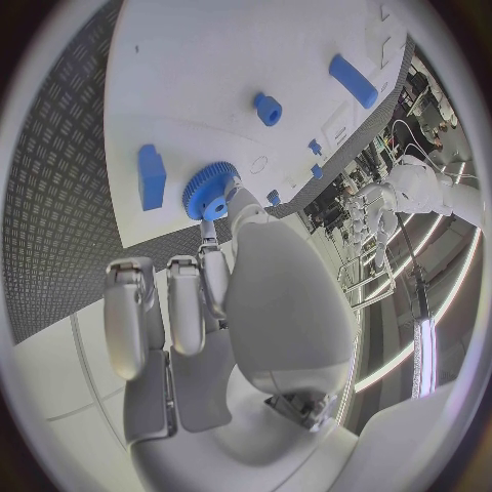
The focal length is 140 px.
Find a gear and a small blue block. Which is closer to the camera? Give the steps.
Gear: at (209, 192), depth ≈ 12.3 cm
Small blue block: at (152, 175), depth ≈ 5.8 cm
Compare the depths: 5.8 < 12.3
Closer to the camera: small blue block
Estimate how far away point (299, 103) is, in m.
0.097
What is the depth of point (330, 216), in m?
1.751
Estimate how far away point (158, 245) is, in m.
0.175
